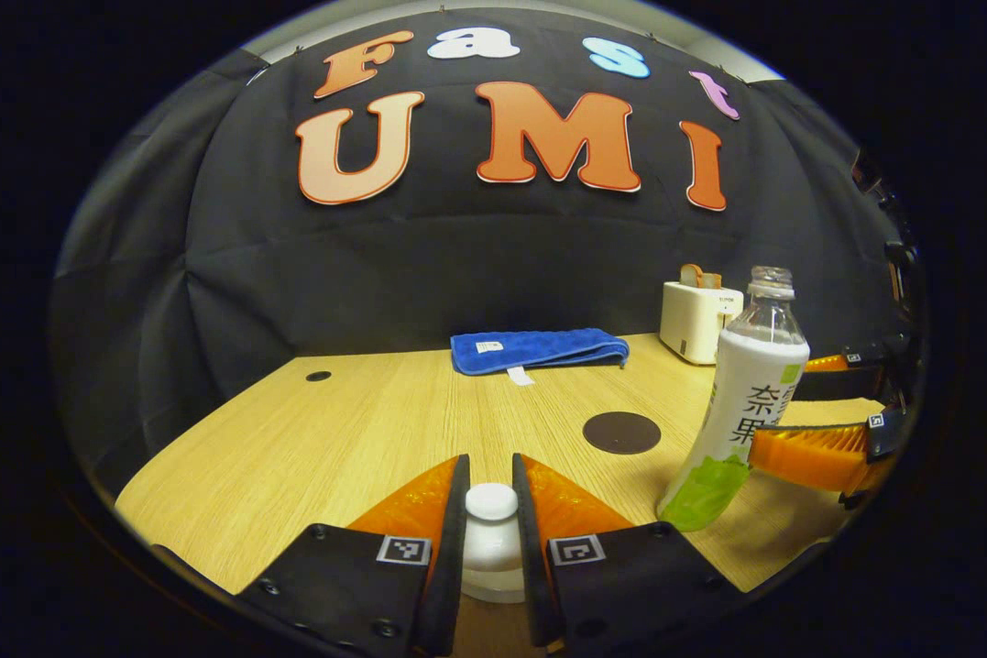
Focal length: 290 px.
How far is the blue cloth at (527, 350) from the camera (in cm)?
61.5
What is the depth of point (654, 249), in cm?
59.2
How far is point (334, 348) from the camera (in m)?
0.67
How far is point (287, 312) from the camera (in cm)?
60.2
